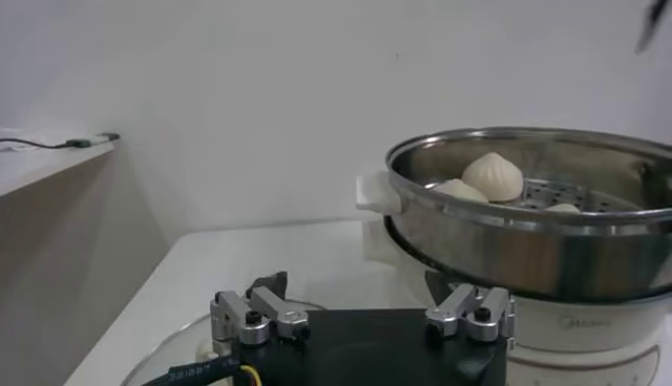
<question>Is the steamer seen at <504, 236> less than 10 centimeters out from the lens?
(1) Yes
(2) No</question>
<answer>(2)</answer>
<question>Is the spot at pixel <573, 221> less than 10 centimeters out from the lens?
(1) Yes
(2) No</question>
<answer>(2)</answer>
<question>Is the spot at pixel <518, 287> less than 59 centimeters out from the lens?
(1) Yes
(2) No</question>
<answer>(1)</answer>
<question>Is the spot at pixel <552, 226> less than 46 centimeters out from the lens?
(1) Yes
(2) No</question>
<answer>(1)</answer>
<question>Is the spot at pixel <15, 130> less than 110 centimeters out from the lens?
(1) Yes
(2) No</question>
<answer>(1)</answer>
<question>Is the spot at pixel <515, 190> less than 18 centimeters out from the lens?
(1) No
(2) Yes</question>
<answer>(1)</answer>
